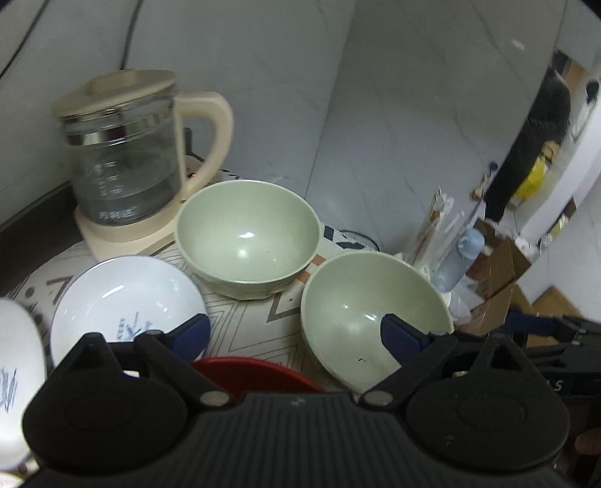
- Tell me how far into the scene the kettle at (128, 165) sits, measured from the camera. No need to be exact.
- Approximately 24 cm.
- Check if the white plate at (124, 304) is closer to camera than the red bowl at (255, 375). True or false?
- False
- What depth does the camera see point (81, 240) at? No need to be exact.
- Estimated at 31 cm.
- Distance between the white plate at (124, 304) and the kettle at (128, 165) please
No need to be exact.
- Roughly 15 cm.
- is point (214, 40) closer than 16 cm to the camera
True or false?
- False
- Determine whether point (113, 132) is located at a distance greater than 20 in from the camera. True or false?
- False
